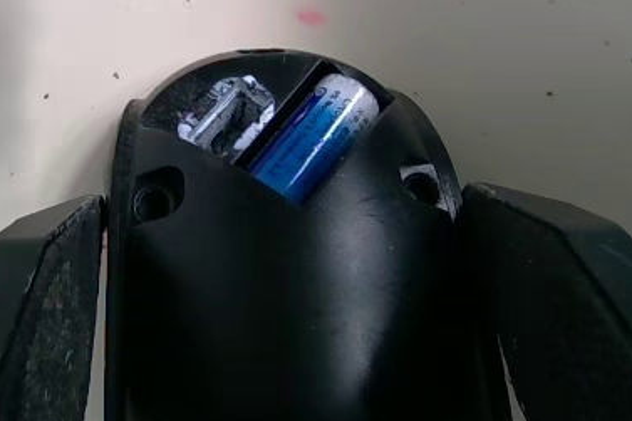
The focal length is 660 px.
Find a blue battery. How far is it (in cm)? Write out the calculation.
Pixel: (314, 138)
Edges: (291, 115), (341, 158)
Size in the image = sqrt((341 - 291)^2 + (158 - 115)^2) = 66 px
Real size ≈ 1.0 cm
Distance from the camera = focal length * real size / size in the image = 660 * 1.0 / 66 = 10.0 cm
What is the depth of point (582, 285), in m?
0.066
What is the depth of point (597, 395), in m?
0.064
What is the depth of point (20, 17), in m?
0.132
